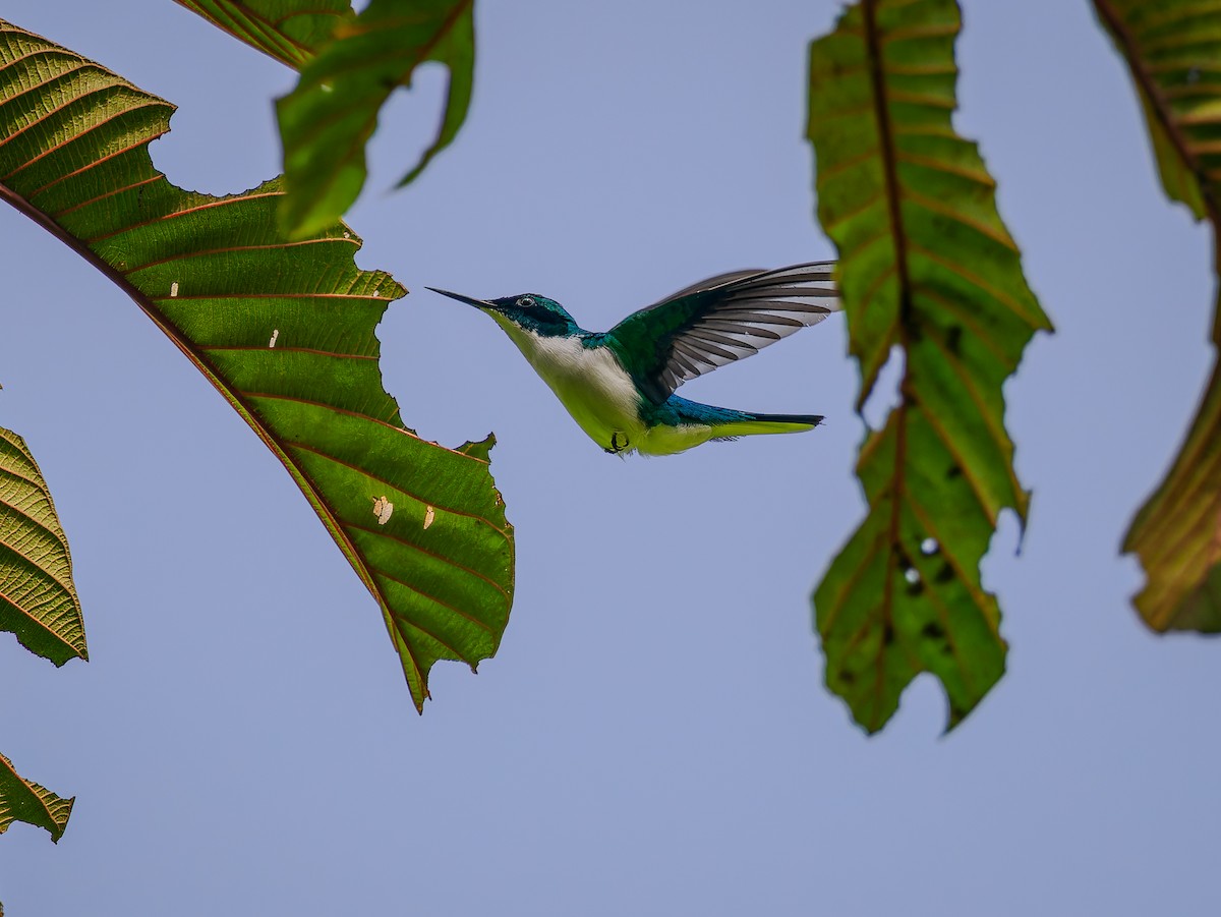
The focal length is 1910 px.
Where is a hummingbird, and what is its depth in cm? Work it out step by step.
Position in the image: (665, 353)
Edge pixels: (537, 371), (837, 305)
Size in pixels = sqrt((837 - 537)^2 + (371 - 305)^2) = 307 px
True size ≈ 8.5 cm
Depth = focal length * true size / size in pixels = 1910 * 8.5 / 307 = 52.9 cm
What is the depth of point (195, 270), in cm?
38.5
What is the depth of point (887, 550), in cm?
30.0
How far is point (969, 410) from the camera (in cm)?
29.8
